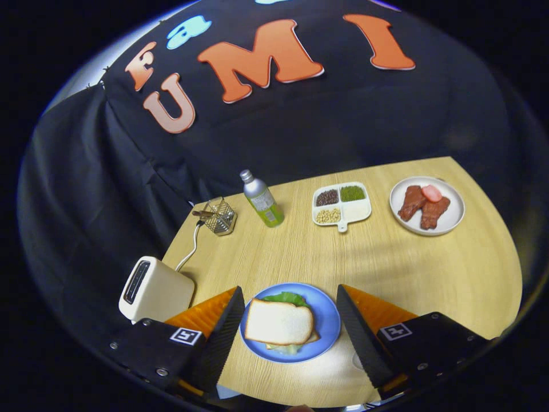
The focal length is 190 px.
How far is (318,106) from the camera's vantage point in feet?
1.676

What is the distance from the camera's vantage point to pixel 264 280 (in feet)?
1.384

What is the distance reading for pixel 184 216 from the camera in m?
1.153

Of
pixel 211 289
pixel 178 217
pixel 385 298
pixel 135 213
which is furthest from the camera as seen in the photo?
pixel 178 217

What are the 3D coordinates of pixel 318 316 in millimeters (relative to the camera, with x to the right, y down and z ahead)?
(79, 237, 286)

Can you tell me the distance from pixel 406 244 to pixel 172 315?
1.995 ft

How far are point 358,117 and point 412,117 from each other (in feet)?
0.627

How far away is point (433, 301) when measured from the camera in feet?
0.666

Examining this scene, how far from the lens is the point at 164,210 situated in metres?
1.061

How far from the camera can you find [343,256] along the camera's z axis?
384 mm

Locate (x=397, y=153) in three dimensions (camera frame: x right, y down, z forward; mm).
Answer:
(429, -223, 538)

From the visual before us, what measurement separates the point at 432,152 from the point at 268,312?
76.1 cm

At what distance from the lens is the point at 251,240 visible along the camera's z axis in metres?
0.555

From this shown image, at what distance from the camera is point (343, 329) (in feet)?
0.820

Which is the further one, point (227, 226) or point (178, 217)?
point (178, 217)

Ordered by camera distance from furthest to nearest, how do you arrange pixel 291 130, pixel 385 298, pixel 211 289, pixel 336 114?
pixel 291 130
pixel 336 114
pixel 211 289
pixel 385 298

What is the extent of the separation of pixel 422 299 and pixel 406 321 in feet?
0.947

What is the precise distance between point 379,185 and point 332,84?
0.388m

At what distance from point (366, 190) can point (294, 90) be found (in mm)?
423

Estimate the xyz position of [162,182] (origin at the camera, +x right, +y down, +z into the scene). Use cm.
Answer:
(-70.4, -17.1, 101.7)

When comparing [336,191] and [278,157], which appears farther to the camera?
[278,157]

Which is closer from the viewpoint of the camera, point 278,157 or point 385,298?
point 385,298

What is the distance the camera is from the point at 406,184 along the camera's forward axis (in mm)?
434
